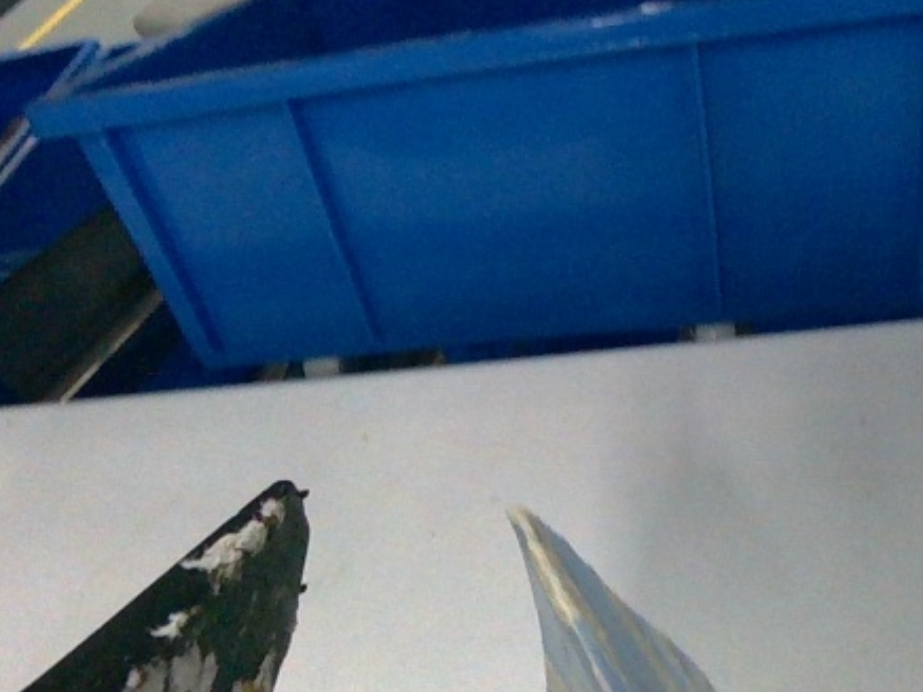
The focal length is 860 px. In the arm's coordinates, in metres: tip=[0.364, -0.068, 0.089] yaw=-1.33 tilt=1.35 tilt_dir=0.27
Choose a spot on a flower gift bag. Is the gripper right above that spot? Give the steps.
Flower gift bag: at (621, 688)
Where the gripper would land: below the image
Offset right in the image ≈ -0.011 m
Offset up in the image ≈ -0.004 m
Image right, in the arm's axes = (cos(yaw), sin(yaw)) = (cos(-1.33), sin(-1.33)) = (0.238, -0.971)
Image up, in the arm's axes = (-sin(yaw), cos(yaw)) = (0.971, 0.238)
Move = offset right * image right + offset up * image up = -0.011 * (0.238, -0.971) + (-0.004) * (0.971, 0.238) = (-0.007, 0.010) m
Target = tip + move = (0.364, -0.068) + (-0.007, 0.010) = (0.357, -0.058) m
Distance to move = sqrt((-0.007)^2 + 0.010^2) = 0.012 m
Lined up (within 0.02 m)? 0.012 < 0.02, so yes
